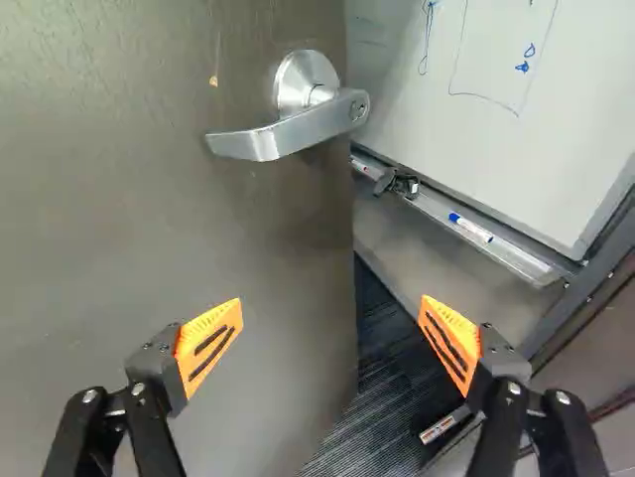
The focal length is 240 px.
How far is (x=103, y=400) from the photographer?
9.7 centimetres

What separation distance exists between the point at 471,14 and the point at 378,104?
13.63 inches

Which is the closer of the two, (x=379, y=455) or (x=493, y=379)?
(x=493, y=379)

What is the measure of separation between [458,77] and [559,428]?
63.7cm

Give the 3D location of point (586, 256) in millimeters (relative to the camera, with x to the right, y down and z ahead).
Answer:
(470, 14, 415)

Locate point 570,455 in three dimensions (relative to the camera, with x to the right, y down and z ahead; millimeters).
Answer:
(86, 73, 78)

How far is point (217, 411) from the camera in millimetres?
344

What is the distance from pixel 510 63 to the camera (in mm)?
410

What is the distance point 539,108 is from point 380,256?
0.881 metres

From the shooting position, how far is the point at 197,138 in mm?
195

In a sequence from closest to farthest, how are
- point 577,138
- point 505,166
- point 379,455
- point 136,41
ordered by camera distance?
point 136,41, point 577,138, point 505,166, point 379,455

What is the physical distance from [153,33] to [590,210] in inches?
24.15

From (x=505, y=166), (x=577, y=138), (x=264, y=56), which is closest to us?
(x=264, y=56)

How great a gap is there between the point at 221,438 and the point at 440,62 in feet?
2.822

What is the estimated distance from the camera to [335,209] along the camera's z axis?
1.189 feet

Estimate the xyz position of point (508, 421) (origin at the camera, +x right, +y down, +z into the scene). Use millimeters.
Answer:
(70, 66, 89)

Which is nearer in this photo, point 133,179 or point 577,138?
point 133,179

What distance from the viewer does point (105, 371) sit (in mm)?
208

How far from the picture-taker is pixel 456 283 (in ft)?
2.643

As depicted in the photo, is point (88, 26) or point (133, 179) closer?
point (88, 26)

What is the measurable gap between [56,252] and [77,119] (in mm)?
89

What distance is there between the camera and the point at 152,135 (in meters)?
0.172

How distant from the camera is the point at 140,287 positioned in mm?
205
